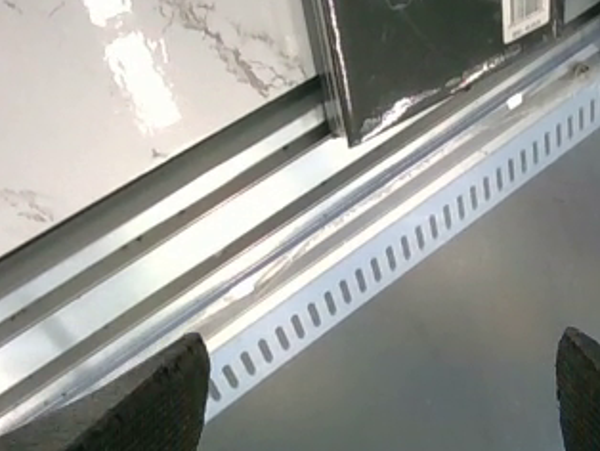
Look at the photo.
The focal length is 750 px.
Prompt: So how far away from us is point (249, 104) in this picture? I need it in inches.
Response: approximately 13.0 inches

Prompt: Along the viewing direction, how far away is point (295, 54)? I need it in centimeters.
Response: approximately 33.1 centimeters

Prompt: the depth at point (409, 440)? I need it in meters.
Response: approximately 0.512 meters

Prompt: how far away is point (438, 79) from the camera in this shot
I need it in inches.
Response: approximately 14.1 inches

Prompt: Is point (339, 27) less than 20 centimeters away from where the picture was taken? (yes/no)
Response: no

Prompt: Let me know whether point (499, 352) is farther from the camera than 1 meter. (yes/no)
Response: no

